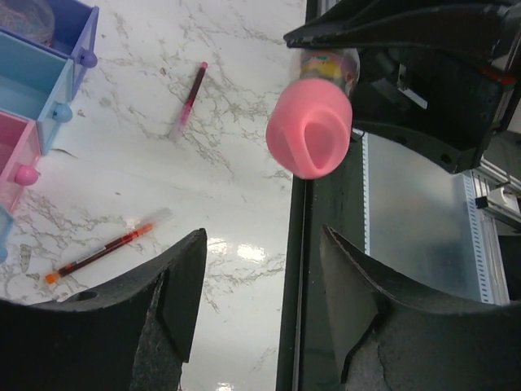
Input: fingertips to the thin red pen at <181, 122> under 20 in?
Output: Yes
